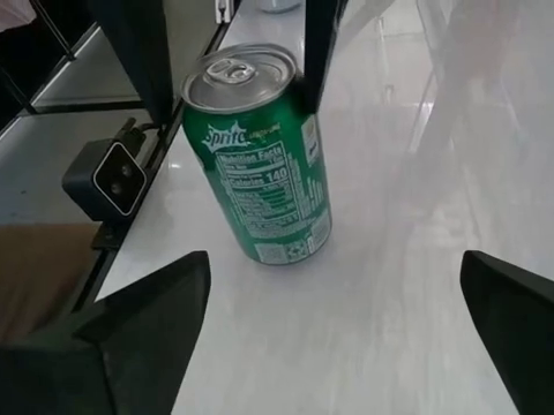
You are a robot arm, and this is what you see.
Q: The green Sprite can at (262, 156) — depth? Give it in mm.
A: Depth: 166 millimeters.
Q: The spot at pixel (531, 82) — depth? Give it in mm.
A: Depth: 310 millimeters.
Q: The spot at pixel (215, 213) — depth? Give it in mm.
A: Depth: 285 millimeters.
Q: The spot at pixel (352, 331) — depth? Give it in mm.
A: Depth: 209 millimeters.
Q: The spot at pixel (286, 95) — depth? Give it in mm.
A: Depth: 160 millimeters.
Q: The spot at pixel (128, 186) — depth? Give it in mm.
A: Depth: 287 millimeters.
